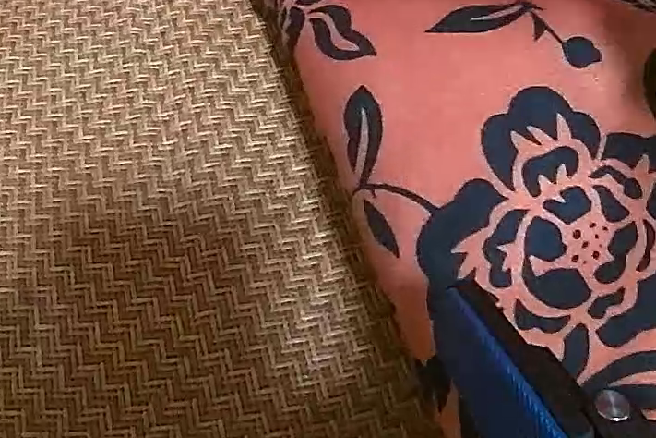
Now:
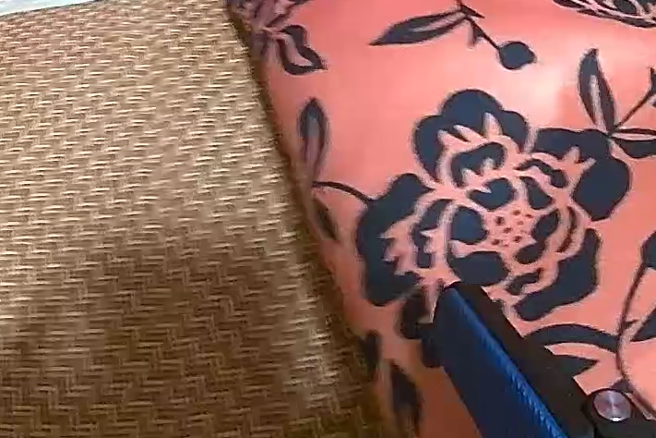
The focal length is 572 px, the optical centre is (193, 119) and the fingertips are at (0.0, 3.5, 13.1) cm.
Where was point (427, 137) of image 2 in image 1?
[497, 139]
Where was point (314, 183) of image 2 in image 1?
[364, 184]
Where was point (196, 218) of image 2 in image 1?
[219, 215]
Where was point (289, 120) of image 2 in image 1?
[331, 110]
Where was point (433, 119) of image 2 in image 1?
[500, 119]
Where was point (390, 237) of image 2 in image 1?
[462, 252]
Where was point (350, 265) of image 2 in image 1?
[410, 279]
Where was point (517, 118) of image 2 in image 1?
[587, 121]
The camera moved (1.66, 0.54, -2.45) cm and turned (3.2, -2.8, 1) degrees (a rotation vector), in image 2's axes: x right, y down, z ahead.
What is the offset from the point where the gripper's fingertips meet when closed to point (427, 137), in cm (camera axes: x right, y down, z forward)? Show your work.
Same point in image 1: (497, 139)
Lens distortion: too large to triangulate
Depth ≈ 14.9 cm
Right of the camera ≈ 6.5 cm
Down from the camera ≈ 0.5 cm
Offset = (right, down, depth) − fingertips = (6.5, 0.5, 14.9) − (0.0, 3.5, 13.1) = (6.5, -3.0, 1.8) cm
Would closing now pinch that exact spot? no
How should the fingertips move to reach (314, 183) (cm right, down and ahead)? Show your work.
Same point in image 1: (364, 184)
Lens distortion: small
Corrected for the turn = (364, 184) rotated by (-3.2, 2.8, -1) degrees = (398, 215)
Disparity in x = 398 − 314 = 84 px
Pixels from centre = 398 − 193 = 205 px
Depth = (focal length × move right − pixels from centre × move ahead) ÷ disparity = (572 × 1.66 − 205 × (-2.45)) ÷ 84 = (949.52 − (-502.25)) ÷ 84 = 1451.77 ÷ 84 = 17.3 cm
Right of the camera = (x − centre x) × depth ÷ focal length = (314 − 193) × 17.3 ÷ 572 = 3.7 cm
Down from the camera = (y − centre y) × depth ÷ focal length = (183 − 119) × 17.3 ÷ 572 = 1.9 cm
Offset = (right, down, depth) − fingertips = (3.7, 1.9, 17.3) − (0.0, 3.5, 13.1) = (3.7, -1.6, 4.2) cm
Would closing now pinch that exact spot? no
